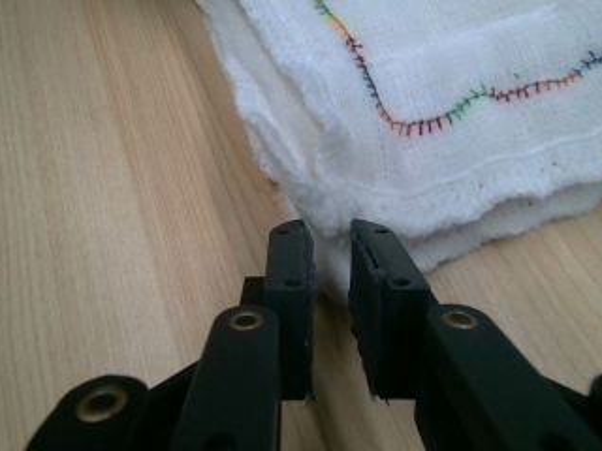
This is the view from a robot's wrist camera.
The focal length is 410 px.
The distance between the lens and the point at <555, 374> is 10.6 centimetres.
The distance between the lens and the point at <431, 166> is 10.4 centimetres.
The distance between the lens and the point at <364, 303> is 8.2 centimetres.
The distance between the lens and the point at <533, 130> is 11.1 centimetres.
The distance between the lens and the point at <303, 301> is 7.1 centimetres.
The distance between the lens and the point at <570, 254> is 12.0 centimetres.
